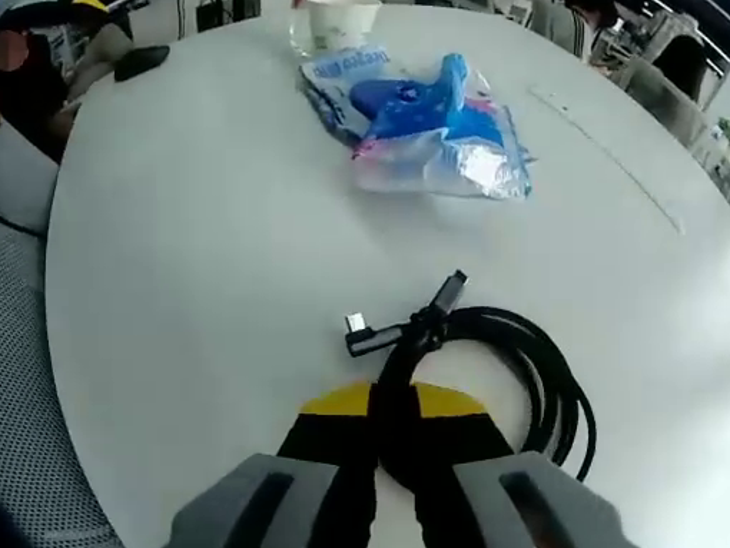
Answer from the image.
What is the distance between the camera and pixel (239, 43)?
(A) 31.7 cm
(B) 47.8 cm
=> A
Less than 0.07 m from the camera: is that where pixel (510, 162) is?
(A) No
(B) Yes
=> A
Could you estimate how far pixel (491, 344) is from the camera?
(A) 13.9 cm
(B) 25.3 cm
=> A
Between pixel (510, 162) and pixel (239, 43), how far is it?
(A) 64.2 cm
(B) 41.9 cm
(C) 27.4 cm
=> B
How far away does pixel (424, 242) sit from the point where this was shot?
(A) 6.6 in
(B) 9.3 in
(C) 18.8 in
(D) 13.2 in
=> A
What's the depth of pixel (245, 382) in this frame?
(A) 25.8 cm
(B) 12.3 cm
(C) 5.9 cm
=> B
